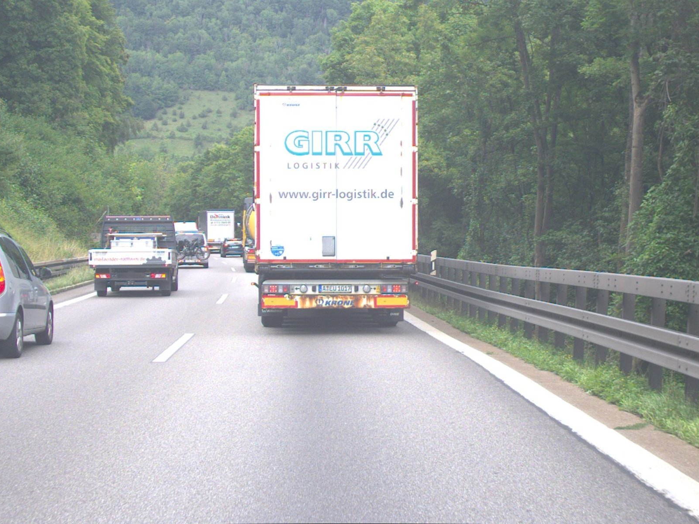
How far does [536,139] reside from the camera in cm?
5225

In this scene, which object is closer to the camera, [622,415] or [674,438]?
[674,438]

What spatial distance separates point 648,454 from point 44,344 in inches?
468

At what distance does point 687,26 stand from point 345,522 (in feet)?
73.4

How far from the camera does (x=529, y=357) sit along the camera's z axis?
19.2 meters

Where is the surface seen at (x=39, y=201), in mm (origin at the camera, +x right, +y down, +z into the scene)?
(-13234, -2564, 63802)

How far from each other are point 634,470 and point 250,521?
2.86m

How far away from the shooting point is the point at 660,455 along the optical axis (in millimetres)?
10321

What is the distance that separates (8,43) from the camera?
79005 millimetres

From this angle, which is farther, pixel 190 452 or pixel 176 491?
pixel 190 452

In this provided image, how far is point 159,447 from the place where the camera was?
1060cm

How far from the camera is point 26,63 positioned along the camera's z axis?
79.6m

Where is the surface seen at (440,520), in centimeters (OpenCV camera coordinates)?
(48, 136, 795)

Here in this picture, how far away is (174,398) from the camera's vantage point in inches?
550

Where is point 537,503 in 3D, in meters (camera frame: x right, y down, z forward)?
(1.06, 1.36, 8.50)

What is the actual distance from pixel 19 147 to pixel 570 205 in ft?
79.1

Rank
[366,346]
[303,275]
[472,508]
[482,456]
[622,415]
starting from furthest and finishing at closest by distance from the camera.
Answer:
[303,275]
[366,346]
[622,415]
[482,456]
[472,508]

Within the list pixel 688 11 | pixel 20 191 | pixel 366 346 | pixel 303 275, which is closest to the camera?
pixel 366 346

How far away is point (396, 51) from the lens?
2998 inches

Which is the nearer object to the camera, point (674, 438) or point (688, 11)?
point (674, 438)

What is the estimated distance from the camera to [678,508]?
27.2 feet

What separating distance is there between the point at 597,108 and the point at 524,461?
35.2m

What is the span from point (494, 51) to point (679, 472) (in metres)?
39.4
